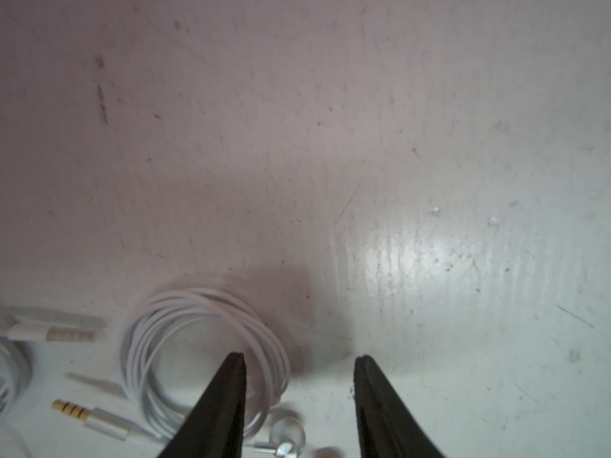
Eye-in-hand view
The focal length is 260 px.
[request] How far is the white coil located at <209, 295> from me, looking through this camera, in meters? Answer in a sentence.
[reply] In camera coordinates, the white coil located at <209, 295> has a depth of 0.097 m.
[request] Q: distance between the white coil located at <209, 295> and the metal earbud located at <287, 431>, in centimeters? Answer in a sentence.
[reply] The Euclidean distance from the white coil located at <209, 295> to the metal earbud located at <287, 431> measures 6.9 cm.
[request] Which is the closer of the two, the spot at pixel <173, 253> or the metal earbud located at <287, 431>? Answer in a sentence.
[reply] Of the two, the spot at pixel <173, 253> and the metal earbud located at <287, 431>, the one nearest the camera is the spot at pixel <173, 253>.
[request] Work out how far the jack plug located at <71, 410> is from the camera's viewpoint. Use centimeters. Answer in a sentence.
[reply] The jack plug located at <71, 410> is at a depth of 10.6 cm.
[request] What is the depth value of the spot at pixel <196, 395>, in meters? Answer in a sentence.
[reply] From the lens, the spot at pixel <196, 395> is about 0.109 m away.
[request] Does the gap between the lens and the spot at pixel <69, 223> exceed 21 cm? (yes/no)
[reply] no
